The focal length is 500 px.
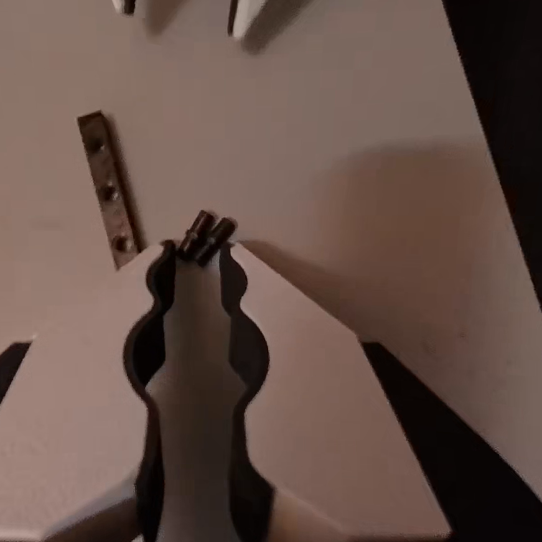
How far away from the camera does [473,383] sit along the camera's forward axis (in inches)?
6.05

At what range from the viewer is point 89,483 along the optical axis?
65 mm

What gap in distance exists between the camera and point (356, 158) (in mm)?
162

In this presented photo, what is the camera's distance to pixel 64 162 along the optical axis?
0.156 meters

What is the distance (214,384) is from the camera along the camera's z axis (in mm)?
148

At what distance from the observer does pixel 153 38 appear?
16.4cm

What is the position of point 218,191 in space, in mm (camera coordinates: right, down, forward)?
(-18, -25, 158)

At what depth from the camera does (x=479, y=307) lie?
157 mm

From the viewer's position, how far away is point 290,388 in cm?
8.7

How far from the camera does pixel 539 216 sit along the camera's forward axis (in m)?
0.179
